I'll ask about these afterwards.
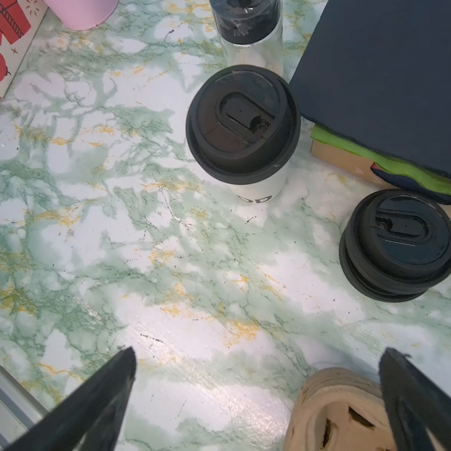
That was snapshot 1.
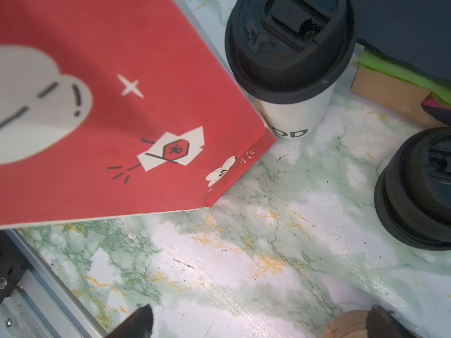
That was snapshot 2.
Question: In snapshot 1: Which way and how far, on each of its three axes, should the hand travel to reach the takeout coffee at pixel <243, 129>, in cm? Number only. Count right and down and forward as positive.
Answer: -0.6, -6.1, 12.2

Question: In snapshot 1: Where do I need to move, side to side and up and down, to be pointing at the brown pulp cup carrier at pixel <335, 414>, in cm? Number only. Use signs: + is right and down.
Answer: 6.6, 13.7

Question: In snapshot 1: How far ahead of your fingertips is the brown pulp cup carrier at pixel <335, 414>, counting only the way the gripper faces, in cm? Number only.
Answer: 5.3

